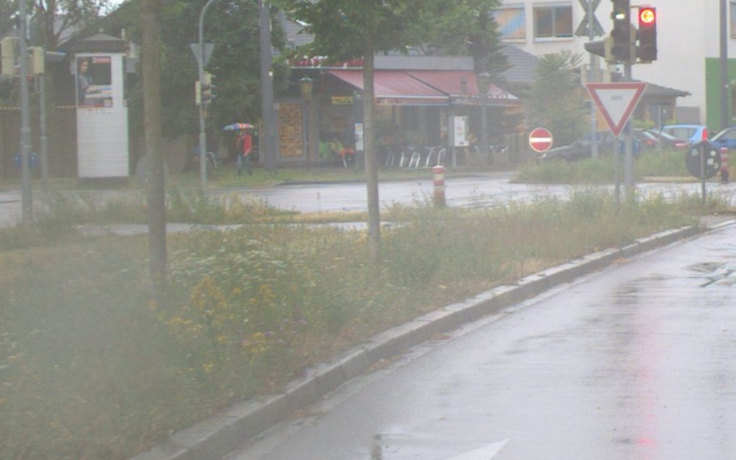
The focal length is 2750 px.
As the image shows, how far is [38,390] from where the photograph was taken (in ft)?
36.4

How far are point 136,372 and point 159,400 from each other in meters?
2.16

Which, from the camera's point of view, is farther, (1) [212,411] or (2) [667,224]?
(2) [667,224]

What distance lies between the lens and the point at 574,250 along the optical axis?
95.0ft

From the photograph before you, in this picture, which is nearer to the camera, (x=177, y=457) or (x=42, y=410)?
(x=42, y=410)

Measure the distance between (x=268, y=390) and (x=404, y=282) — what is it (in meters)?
6.59

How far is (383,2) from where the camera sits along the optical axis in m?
24.0

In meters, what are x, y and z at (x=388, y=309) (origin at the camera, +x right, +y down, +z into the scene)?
(0.14, 0.55, 19.24)

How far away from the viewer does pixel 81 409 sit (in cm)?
1157

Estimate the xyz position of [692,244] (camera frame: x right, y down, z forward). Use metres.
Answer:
(4.08, 0.18, 34.50)

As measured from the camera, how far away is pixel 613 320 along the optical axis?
121 feet

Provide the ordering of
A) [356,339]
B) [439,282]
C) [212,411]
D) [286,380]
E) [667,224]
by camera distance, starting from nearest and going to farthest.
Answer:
[212,411], [286,380], [356,339], [439,282], [667,224]

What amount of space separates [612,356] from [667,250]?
160cm

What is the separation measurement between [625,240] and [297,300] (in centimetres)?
1430

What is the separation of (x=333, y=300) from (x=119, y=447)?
716 cm

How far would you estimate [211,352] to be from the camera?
46.9 ft

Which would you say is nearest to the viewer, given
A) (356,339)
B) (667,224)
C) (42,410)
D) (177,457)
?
(42,410)

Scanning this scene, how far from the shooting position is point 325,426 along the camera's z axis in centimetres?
1403

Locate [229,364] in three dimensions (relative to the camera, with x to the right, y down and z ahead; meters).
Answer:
(-0.73, 0.71, 14.57)

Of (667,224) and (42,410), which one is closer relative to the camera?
(42,410)

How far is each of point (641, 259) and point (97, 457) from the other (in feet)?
66.3

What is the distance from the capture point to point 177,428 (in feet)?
40.4

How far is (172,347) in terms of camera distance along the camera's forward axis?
48.4ft
